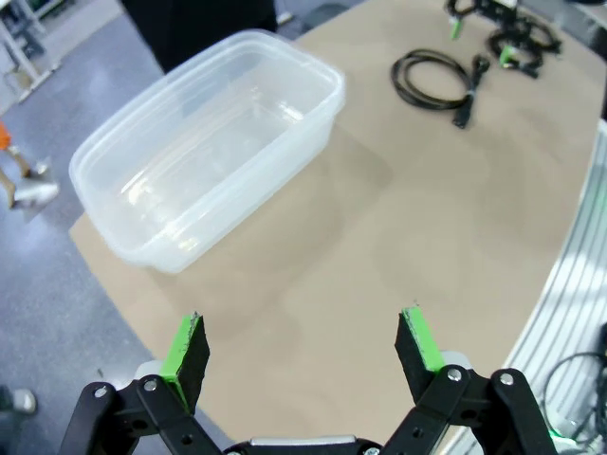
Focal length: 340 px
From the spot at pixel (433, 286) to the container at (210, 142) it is 37.6 centimeters.
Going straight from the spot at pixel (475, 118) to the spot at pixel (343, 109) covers 22.6 centimeters.
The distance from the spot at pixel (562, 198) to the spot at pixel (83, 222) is 76.4 centimeters.
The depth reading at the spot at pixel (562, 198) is 43.8 centimeters.
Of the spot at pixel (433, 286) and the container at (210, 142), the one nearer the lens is the spot at pixel (433, 286).
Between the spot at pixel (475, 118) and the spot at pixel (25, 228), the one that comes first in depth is the spot at pixel (475, 118).
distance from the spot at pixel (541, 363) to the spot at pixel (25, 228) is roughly 231.7 centimeters
